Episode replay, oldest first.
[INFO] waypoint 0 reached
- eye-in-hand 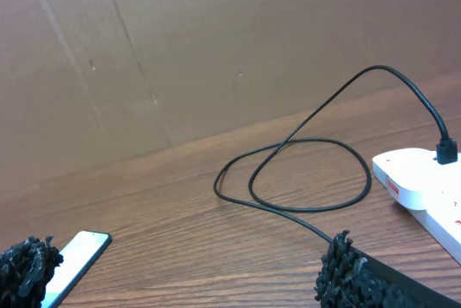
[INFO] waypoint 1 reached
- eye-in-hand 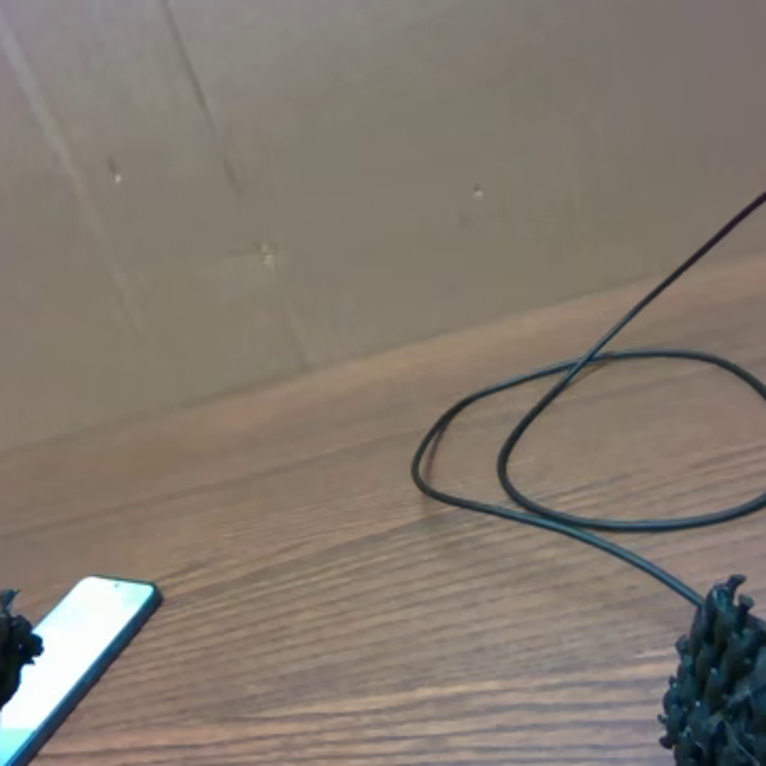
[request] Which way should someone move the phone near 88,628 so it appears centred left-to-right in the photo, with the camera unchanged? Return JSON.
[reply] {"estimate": "right"}
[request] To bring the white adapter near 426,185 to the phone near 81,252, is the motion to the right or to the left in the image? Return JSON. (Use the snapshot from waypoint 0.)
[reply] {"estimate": "left"}
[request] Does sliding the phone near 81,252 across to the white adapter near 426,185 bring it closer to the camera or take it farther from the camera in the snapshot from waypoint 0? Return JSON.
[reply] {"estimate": "closer"}
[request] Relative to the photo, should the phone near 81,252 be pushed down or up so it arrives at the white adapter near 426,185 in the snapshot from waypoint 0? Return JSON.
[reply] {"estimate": "up"}
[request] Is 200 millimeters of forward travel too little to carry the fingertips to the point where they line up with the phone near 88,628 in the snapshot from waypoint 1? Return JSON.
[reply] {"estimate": true}
